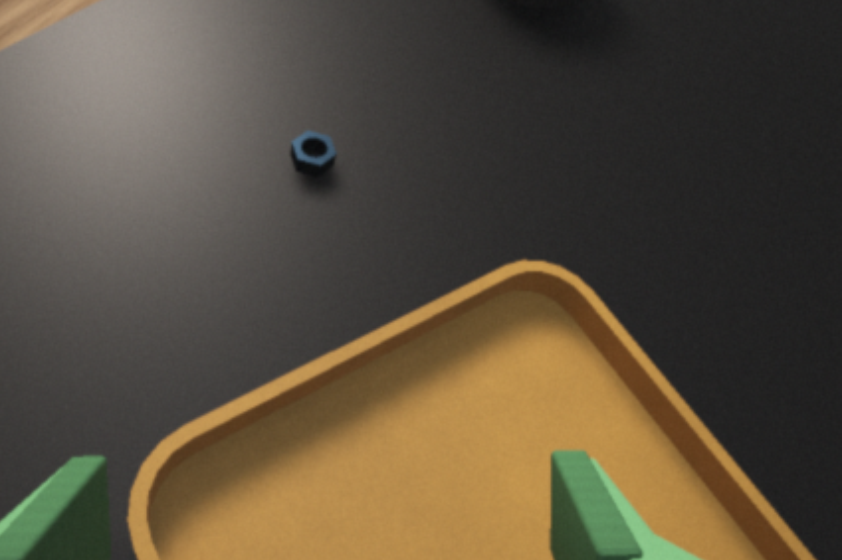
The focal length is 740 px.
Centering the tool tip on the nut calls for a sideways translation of 1.0 cm to the left.
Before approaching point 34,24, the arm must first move 8.5 cm to the left and 8.0 cm up.
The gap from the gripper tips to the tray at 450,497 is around 3.5 cm.
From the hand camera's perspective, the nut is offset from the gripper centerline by 4.9 cm up.
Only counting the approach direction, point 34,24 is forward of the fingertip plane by 9.5 cm.
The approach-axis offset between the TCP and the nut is 7.9 cm.
